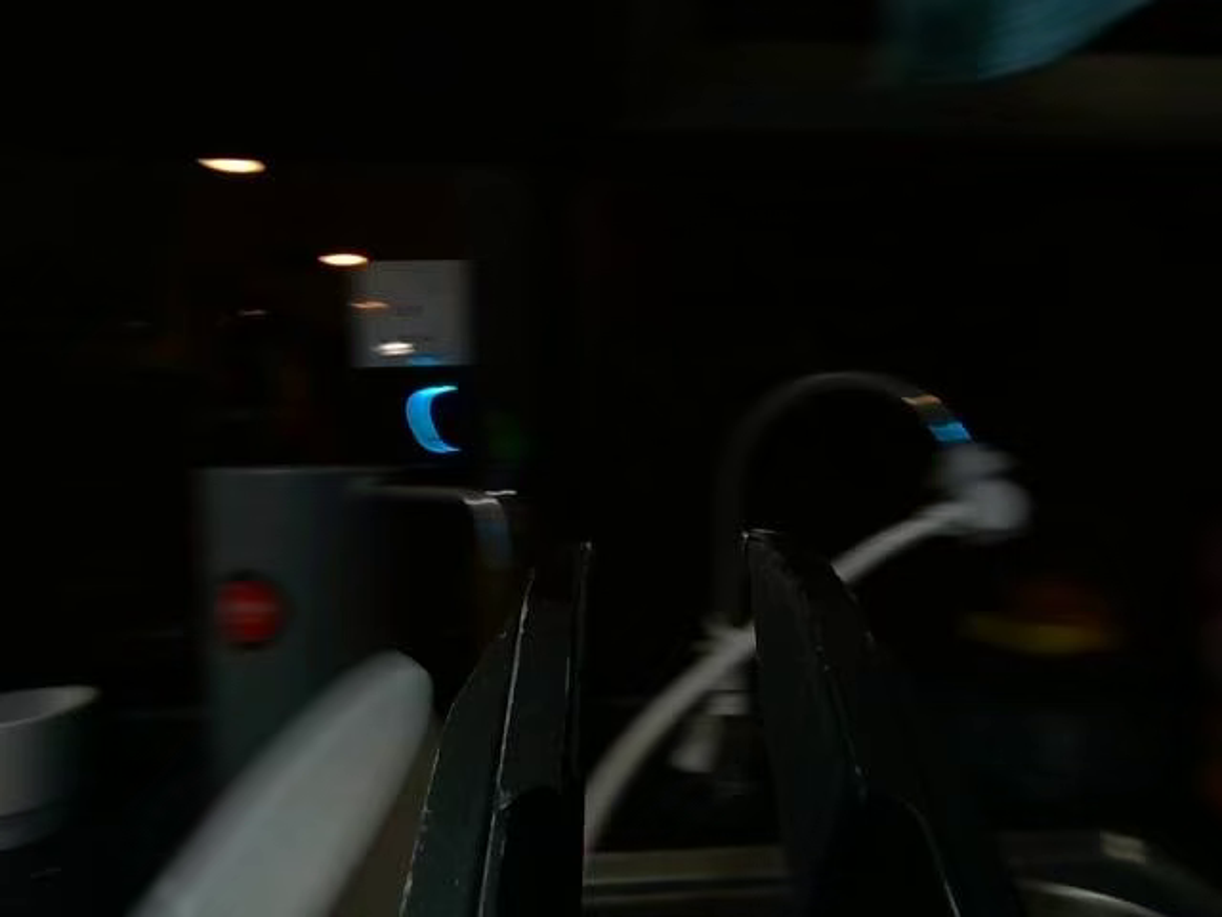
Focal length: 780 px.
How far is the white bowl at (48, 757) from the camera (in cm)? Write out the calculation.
Real size ≈ 9.6 cm
Endpoints: (48, 688), (48, 831)
Apparent size = 831 - 688 = 143 px
Distance = focal length · real size / apparent size = 780 · 9.6 / 143 = 52.4 cm
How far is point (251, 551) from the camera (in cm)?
43.4
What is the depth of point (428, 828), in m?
0.064
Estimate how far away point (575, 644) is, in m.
0.080
